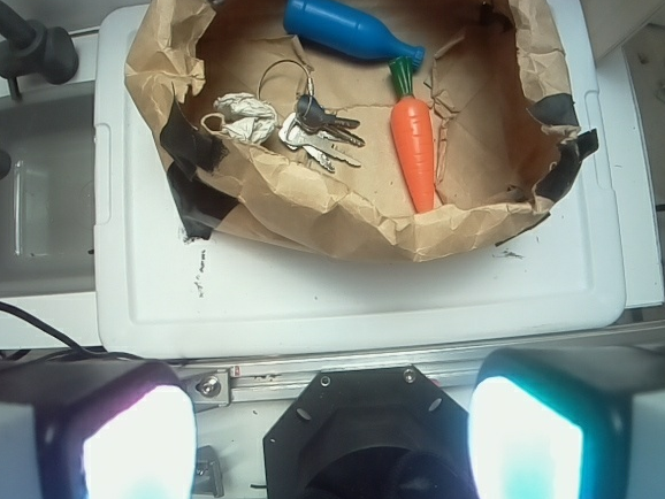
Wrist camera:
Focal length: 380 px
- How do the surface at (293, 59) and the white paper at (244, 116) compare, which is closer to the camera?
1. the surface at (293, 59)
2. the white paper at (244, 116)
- 2. the white paper at (244, 116)
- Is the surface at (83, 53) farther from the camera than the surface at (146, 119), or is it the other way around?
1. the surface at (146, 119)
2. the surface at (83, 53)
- 2. the surface at (83, 53)
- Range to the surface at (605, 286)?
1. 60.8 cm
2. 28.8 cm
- 2. 28.8 cm
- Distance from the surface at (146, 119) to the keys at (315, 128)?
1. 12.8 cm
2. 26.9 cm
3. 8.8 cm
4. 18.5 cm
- 1. 12.8 cm
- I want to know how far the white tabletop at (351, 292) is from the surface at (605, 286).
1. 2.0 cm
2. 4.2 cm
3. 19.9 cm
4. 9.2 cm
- 3. 19.9 cm
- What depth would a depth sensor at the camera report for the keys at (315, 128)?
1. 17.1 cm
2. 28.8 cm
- 2. 28.8 cm
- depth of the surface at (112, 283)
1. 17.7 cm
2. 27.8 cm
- 2. 27.8 cm
